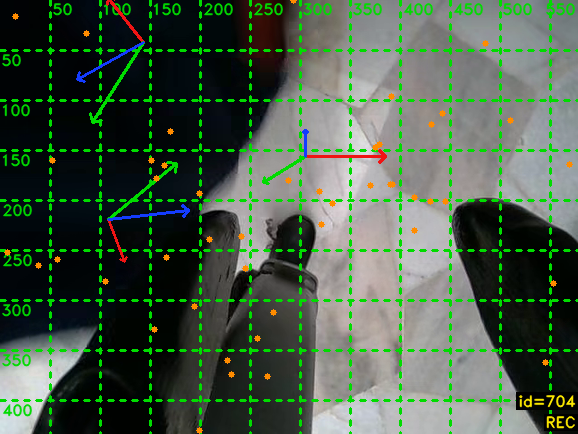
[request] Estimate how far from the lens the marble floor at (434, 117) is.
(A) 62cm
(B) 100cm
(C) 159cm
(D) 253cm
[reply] (A)
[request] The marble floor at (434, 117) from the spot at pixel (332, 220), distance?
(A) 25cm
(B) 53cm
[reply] (A)
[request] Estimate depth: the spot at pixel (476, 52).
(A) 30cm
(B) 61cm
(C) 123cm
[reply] (B)
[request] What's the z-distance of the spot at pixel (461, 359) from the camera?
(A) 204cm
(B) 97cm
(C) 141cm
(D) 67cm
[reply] (D)
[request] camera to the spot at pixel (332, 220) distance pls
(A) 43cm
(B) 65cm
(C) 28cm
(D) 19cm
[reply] (B)
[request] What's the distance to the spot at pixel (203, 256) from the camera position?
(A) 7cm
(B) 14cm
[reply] (A)
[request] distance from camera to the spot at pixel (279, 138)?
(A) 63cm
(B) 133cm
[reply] (A)
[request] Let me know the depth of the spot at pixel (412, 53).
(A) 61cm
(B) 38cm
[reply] (A)
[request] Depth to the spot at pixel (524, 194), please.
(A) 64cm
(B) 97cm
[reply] (A)
